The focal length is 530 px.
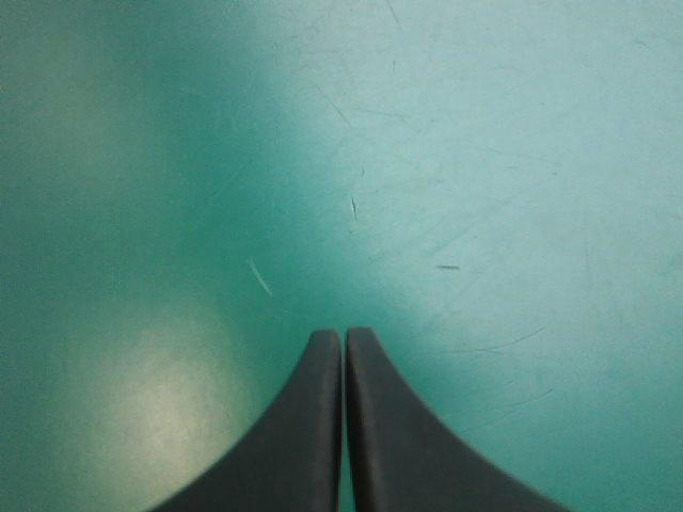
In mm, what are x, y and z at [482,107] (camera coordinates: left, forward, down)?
(-68, 247, -57)

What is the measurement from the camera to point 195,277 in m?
0.25

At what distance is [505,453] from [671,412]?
7.1 cm

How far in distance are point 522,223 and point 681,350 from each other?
8.3cm

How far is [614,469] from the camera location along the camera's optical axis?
0.22 m

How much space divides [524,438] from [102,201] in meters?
0.22

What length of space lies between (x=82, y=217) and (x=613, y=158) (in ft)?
0.81

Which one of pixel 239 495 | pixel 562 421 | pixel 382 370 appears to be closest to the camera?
pixel 239 495

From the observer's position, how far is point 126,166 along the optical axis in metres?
0.26

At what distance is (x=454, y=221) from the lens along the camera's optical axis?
0.791 feet

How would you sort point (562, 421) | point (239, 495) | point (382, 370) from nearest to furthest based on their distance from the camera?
point (239, 495) → point (382, 370) → point (562, 421)

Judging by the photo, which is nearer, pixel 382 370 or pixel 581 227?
pixel 382 370

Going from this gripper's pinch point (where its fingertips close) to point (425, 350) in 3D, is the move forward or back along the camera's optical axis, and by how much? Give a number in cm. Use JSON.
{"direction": "forward", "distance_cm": 11.4}

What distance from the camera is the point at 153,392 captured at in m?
0.24

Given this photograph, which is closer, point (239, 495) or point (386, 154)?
point (239, 495)

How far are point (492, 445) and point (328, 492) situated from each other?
187 millimetres

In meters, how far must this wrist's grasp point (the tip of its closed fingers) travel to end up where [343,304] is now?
0.12

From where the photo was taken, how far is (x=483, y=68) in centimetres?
25.0

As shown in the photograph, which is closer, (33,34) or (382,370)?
(382,370)

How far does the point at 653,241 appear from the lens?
23.2cm

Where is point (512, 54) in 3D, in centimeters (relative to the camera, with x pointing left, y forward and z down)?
(-8.2, 25.0, -8.2)

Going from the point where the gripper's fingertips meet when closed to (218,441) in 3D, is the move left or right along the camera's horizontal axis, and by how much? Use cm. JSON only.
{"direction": "left", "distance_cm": 5.5}

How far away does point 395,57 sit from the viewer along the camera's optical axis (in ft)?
0.84

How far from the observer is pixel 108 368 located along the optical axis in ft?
0.80

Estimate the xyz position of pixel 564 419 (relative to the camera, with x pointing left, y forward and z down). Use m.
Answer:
(-0.095, 0.225, 0.080)

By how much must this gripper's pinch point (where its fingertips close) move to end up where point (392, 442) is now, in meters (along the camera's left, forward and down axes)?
(-0.006, -0.047, -0.002)

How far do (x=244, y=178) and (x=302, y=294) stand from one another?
0.205 ft
